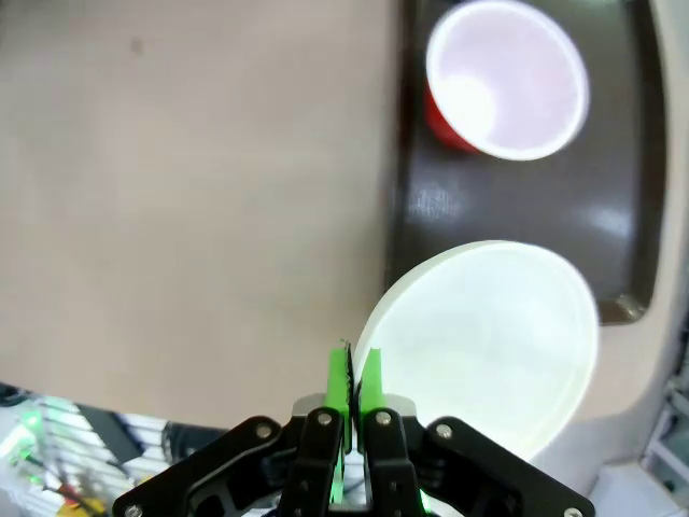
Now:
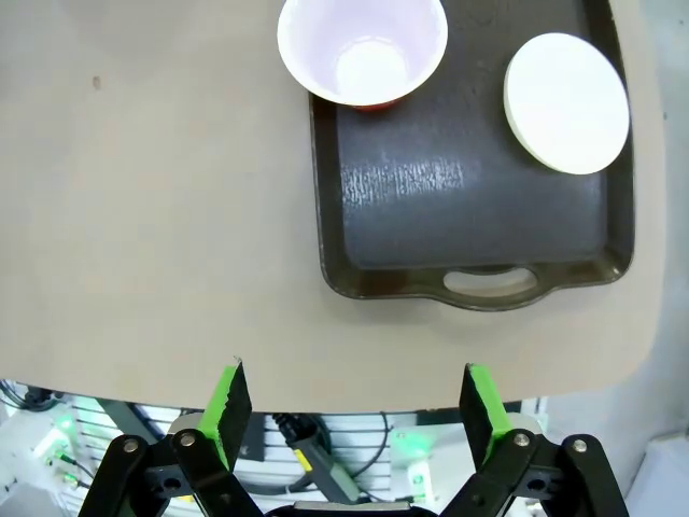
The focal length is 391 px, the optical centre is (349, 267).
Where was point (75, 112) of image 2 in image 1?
[103, 77]
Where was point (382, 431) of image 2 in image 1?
hidden
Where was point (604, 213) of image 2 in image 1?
[630, 259]
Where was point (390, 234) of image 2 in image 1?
hidden
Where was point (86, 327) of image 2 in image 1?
[85, 327]
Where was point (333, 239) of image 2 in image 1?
[396, 261]
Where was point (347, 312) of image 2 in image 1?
hidden
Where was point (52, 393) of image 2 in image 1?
[20, 390]
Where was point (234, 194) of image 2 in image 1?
[289, 199]
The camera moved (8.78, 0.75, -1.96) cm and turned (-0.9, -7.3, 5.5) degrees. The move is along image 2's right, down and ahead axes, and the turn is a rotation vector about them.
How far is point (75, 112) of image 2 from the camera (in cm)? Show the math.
In image 1: (103, 77)
Lens distortion: too large to triangulate
Estimated depth ≈ 32.2 cm
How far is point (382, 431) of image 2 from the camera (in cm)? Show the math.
In image 1: hidden, so can't triangulate
Estimated depth ≈ 53.2 cm
